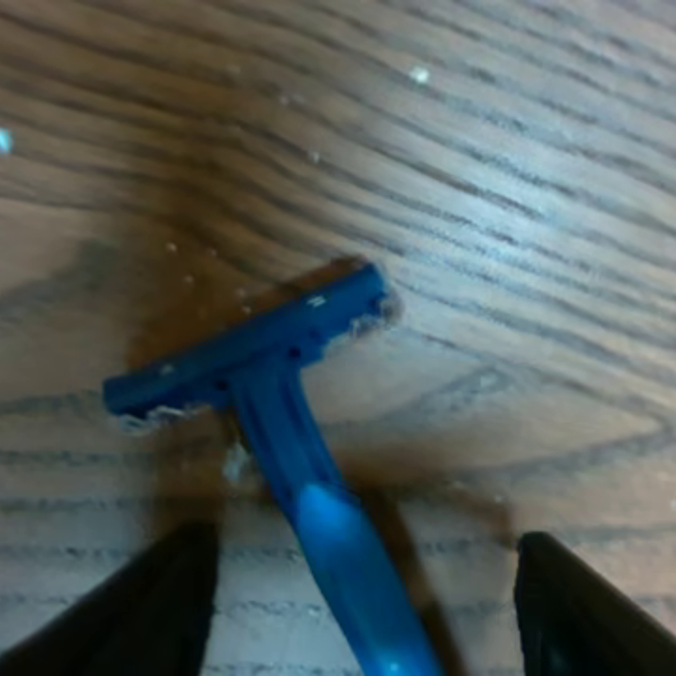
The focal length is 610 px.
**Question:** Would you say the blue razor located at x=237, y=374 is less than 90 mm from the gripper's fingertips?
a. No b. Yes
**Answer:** b

